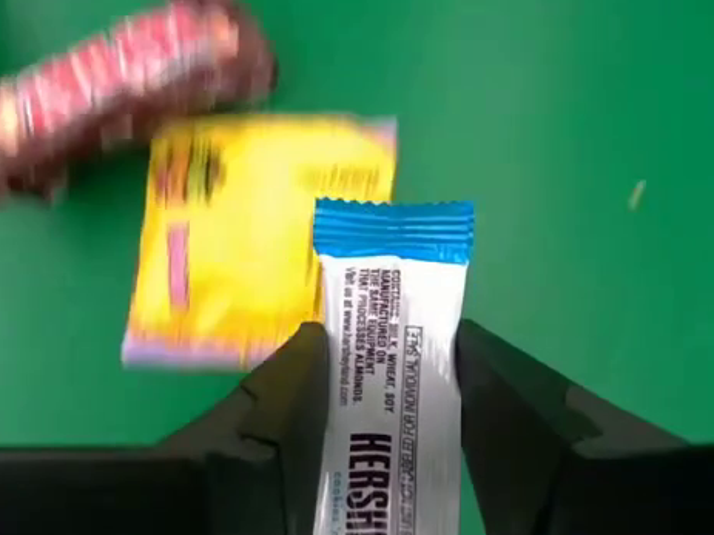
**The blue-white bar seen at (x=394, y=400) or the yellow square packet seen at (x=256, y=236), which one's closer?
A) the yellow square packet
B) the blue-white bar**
B

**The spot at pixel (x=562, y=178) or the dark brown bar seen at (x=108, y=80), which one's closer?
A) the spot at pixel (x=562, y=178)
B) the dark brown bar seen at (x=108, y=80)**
B

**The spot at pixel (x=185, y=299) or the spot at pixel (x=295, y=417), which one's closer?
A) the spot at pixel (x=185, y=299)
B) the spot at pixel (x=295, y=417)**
B

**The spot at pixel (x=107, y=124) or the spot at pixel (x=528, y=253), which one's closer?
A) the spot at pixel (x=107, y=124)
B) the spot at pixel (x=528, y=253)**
A

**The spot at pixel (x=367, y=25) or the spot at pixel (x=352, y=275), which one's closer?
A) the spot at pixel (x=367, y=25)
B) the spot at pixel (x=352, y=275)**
B

